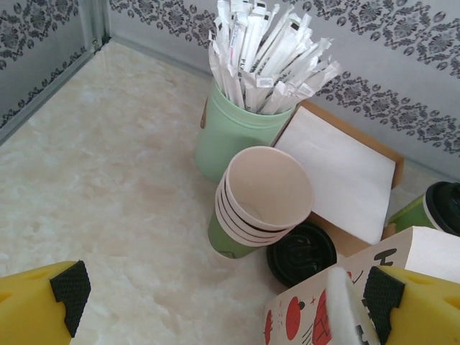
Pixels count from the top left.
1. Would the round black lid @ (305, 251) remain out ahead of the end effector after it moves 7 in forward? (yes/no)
Yes.
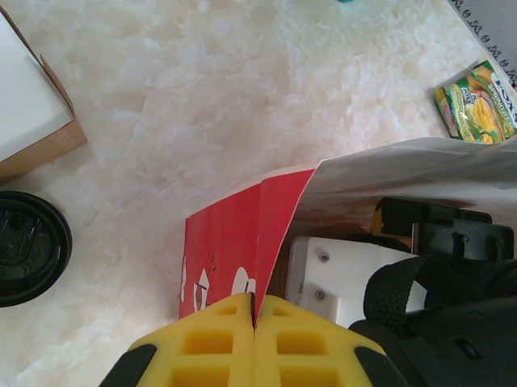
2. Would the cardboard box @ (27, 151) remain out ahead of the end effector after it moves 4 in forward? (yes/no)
Yes.
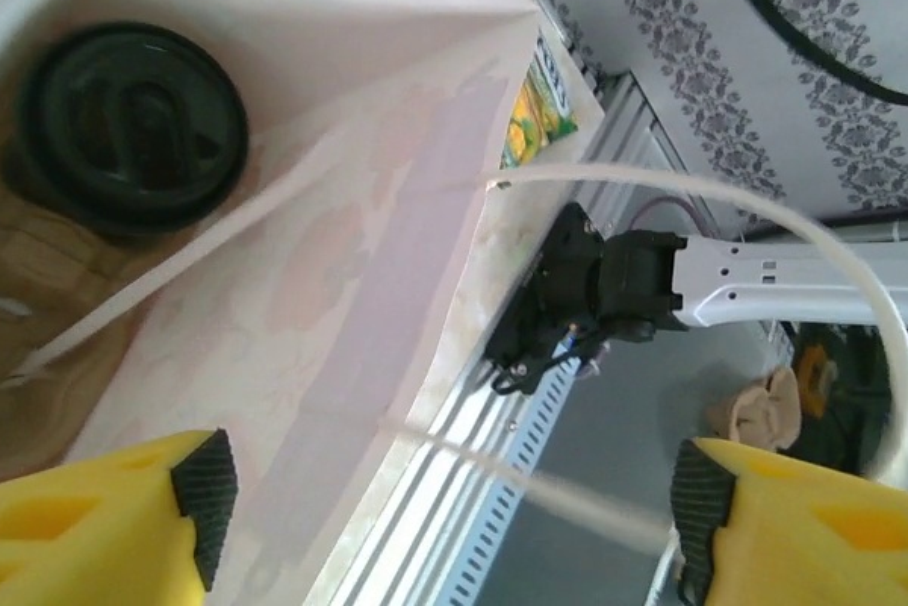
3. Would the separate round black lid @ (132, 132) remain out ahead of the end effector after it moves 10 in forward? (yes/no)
No.
